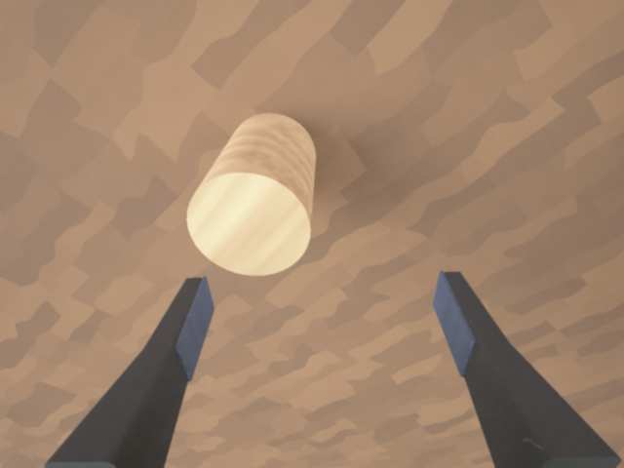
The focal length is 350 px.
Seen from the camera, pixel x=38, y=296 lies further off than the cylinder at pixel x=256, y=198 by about 10 cm.
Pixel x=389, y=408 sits 24 cm from the camera.
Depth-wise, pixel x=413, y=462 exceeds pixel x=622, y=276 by 12 cm.
